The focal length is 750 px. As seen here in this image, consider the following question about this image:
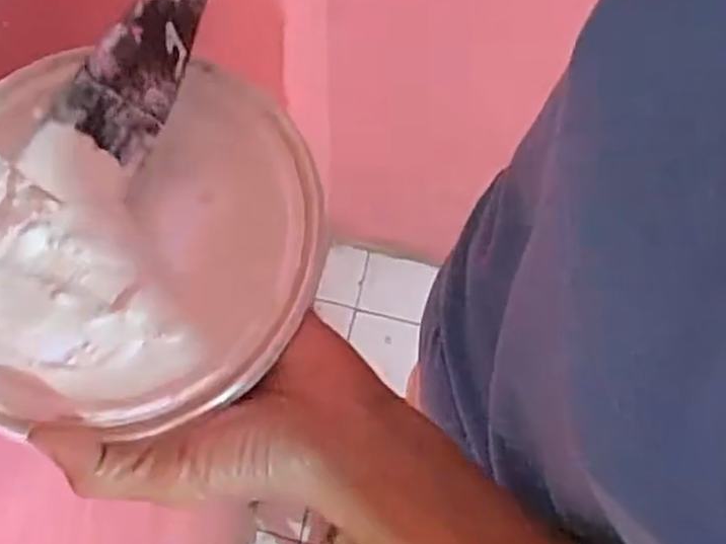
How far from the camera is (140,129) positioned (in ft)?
0.990

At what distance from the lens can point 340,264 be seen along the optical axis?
222.8 centimetres

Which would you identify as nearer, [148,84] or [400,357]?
[148,84]

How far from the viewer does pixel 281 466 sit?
0.282 meters

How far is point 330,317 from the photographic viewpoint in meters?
2.203

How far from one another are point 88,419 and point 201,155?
118mm

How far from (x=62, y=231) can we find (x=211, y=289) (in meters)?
0.070

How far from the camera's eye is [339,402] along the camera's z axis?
29.1 cm

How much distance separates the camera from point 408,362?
6.807ft

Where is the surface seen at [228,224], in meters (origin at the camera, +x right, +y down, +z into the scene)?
(-0.058, -0.020, 0.316)

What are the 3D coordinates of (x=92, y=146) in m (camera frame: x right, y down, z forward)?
(-0.114, -0.052, 0.300)

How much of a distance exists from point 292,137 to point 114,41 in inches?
3.44

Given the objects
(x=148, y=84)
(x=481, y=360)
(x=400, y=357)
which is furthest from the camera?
(x=400, y=357)

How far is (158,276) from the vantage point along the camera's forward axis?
307mm

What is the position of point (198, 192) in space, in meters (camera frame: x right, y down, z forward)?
(-0.073, -0.034, 0.318)

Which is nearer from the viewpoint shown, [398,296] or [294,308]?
[294,308]

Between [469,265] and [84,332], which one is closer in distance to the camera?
[84,332]

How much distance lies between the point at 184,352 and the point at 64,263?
0.066 metres

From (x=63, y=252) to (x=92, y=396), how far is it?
6.2 centimetres

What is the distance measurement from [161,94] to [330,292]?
190.8 centimetres

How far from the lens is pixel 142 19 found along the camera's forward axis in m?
0.288

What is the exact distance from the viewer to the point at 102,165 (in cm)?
30.3

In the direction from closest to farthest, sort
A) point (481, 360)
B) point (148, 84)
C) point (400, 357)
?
point (148, 84) → point (481, 360) → point (400, 357)
